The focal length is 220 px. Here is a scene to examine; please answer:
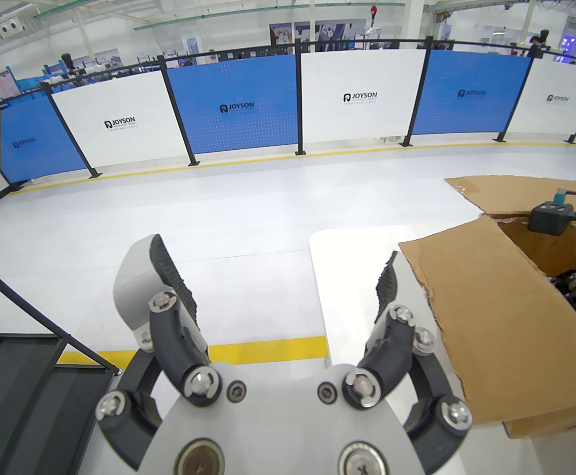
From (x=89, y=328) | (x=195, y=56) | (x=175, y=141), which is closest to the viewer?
(x=89, y=328)

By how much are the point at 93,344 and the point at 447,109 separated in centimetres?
390.1

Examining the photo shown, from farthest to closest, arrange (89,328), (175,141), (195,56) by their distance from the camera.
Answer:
(175,141)
(195,56)
(89,328)

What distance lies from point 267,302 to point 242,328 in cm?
17.9

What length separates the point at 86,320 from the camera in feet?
3.734

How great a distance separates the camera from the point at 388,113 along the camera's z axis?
2458 mm

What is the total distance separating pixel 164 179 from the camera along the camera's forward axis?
7.839 ft

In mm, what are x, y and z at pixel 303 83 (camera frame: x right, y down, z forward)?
(279, -1683, 2254)

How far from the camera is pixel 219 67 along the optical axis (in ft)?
6.966

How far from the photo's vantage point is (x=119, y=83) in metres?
2.129

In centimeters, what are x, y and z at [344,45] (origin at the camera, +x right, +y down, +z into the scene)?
(69.6, -205.0, 214.3)

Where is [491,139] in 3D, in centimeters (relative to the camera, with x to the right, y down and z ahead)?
(295.6, -139.8, 274.8)

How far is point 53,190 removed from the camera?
2428 millimetres

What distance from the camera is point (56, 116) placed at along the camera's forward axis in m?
2.242

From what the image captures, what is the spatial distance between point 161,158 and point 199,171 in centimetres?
58.7

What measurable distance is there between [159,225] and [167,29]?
811.8 cm

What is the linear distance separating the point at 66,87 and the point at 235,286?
117.10 inches

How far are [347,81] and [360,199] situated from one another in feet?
4.716

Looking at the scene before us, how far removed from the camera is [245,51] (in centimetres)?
210.4

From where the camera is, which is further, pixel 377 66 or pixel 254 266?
pixel 377 66

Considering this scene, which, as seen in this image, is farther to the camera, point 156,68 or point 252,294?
point 156,68

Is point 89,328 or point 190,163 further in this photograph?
point 190,163

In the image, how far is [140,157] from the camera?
8.546 feet
